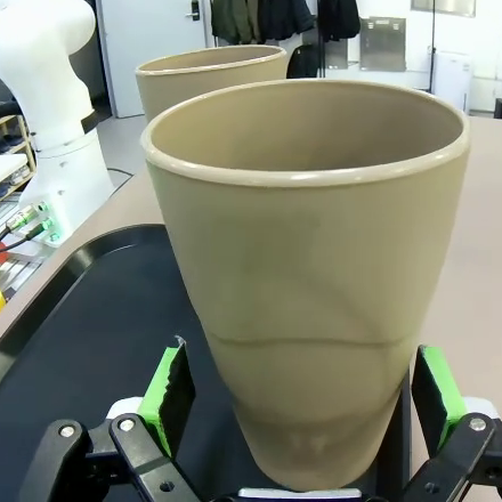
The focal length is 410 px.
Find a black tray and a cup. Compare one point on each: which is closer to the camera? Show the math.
Black tray: pixel (81, 350), depth ≈ 24.3 cm
Cup: pixel (307, 193), depth ≈ 7.1 cm
Comparison: 7.1 < 24.3
Answer: cup
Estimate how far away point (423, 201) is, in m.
0.08
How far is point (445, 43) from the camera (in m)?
3.30
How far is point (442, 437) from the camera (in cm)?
9.7
